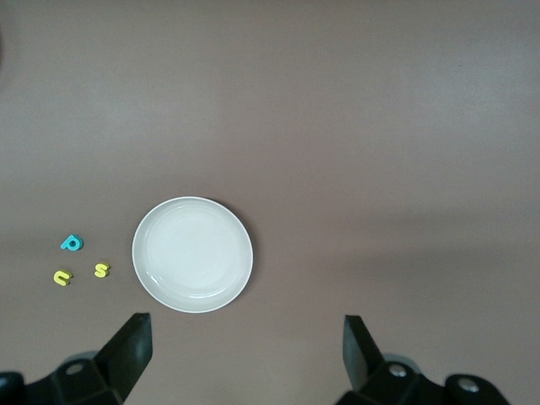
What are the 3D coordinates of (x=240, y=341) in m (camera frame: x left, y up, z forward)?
(0.057, -0.246, 0.581)

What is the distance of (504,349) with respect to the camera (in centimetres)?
57.2

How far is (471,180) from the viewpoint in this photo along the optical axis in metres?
0.527

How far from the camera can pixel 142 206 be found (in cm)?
54.5

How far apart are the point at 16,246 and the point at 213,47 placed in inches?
18.81

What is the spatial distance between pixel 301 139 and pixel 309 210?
116 mm

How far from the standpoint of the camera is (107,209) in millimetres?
547

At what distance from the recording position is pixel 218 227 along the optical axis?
1.779 ft

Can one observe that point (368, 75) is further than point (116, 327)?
No

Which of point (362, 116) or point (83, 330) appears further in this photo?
point (83, 330)

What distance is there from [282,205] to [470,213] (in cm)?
31.1

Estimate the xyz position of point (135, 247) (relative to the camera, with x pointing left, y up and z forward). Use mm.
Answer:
(224, -72, 533)

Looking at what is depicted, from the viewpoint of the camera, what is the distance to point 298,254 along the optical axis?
55.3cm

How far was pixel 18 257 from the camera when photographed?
0.564 meters

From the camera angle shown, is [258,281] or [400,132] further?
[258,281]

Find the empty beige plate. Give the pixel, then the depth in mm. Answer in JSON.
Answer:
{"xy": [193, 254], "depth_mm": 552}

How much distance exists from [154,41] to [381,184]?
0.423 meters

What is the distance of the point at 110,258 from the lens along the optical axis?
1.841 ft
